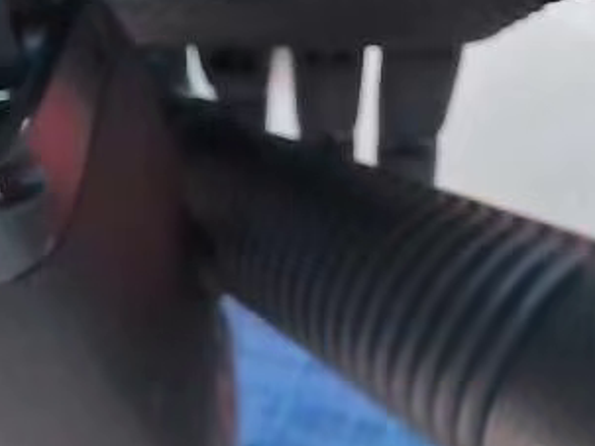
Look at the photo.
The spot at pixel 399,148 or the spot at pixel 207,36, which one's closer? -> the spot at pixel 207,36
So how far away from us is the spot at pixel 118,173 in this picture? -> 64 mm
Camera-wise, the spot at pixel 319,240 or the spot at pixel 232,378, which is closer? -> the spot at pixel 319,240
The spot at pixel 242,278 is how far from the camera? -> 76 mm
